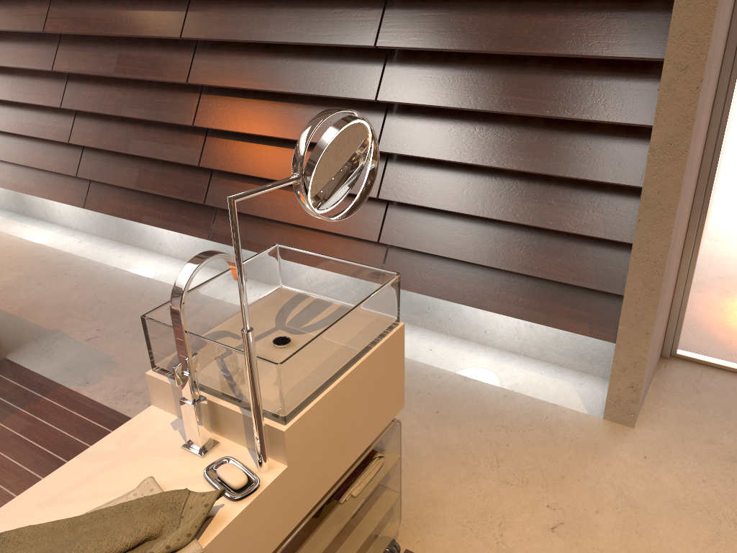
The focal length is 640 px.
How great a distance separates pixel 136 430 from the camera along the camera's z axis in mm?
1222

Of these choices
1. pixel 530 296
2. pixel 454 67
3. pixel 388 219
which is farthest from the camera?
pixel 388 219

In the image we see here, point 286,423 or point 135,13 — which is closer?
point 286,423

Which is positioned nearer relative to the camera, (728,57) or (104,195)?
(728,57)

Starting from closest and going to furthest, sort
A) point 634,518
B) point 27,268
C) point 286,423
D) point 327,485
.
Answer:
point 286,423, point 327,485, point 634,518, point 27,268

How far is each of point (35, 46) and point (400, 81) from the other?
2237 millimetres

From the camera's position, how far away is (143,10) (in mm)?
2887

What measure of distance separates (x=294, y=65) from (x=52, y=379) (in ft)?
5.09

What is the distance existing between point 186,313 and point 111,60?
7.50 ft

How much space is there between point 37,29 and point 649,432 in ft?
11.0

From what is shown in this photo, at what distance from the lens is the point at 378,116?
2457 millimetres

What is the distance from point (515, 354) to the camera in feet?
8.76

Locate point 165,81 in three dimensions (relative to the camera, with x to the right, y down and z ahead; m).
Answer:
(-0.93, -0.89, 2.92)

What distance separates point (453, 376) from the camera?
2416 mm

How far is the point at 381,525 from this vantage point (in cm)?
168

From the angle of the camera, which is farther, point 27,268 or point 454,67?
point 27,268

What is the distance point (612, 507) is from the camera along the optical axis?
1.81 m

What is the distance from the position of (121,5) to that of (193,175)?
83cm

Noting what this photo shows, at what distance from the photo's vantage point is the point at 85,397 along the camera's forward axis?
234 cm

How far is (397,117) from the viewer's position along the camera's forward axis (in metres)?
2.42

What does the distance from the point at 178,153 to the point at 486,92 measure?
1599mm

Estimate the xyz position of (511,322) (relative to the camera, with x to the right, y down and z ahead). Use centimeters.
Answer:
(59, 19, 263)

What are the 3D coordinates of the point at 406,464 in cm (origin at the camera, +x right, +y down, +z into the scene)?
(12, 59, 199)
